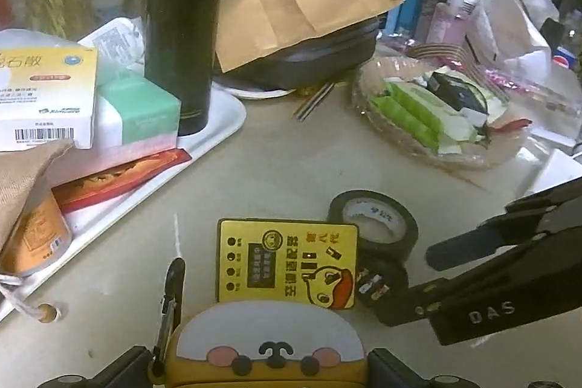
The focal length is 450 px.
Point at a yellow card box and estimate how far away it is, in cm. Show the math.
Position in the image: (268, 260)
Endpoints: (218, 259), (355, 267)
Span in pixels = sqrt((355 - 218)^2 + (267 - 259)^2) = 137 px
True span: about 8.4 cm
Distance from the camera = focal length * true span / span in pixels = 450 * 8.4 / 137 = 27.6 cm
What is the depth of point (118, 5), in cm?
69.0
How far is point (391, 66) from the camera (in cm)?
54.9
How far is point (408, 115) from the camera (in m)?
0.440
